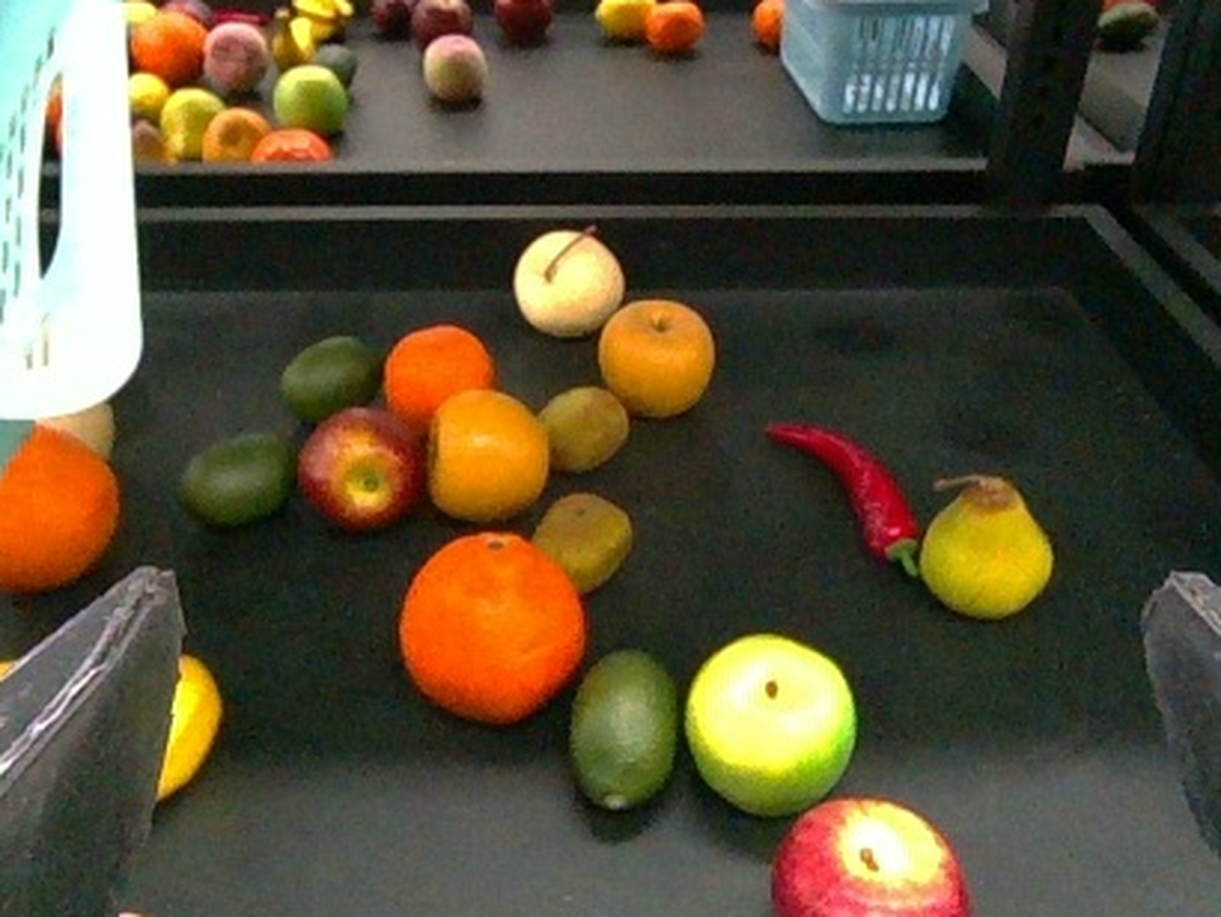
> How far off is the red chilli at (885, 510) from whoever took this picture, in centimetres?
Looks like 75.1 centimetres.
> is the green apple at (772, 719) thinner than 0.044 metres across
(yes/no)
no
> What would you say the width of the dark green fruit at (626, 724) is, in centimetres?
Somewhere near 5.3 centimetres.
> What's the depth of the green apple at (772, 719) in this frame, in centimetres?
56.2 centimetres, roughly.
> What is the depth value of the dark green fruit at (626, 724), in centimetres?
Roughly 57.4 centimetres.
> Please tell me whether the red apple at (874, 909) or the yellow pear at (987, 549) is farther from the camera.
The yellow pear, I'd say.
